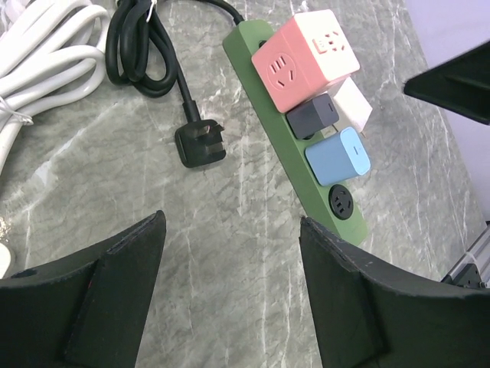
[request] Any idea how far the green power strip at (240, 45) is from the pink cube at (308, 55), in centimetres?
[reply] 8.1 centimetres
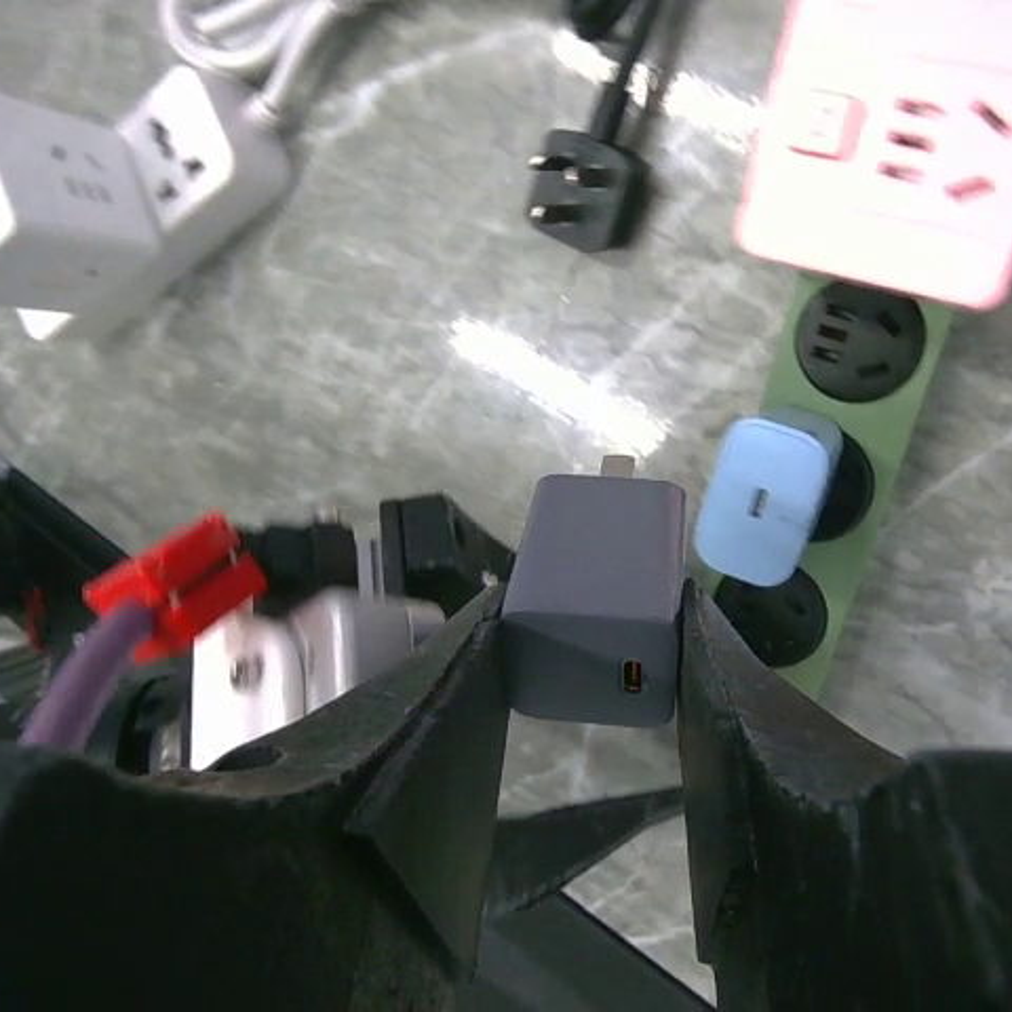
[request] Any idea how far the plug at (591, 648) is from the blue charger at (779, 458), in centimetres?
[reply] 10.1 centimetres
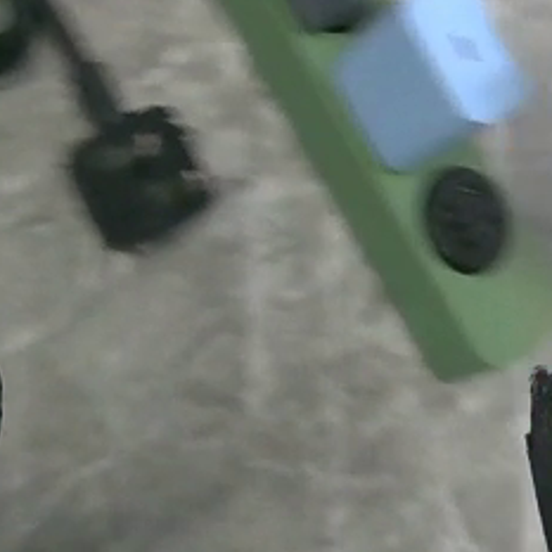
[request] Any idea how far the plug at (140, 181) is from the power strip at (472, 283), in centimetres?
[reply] 11.1 centimetres
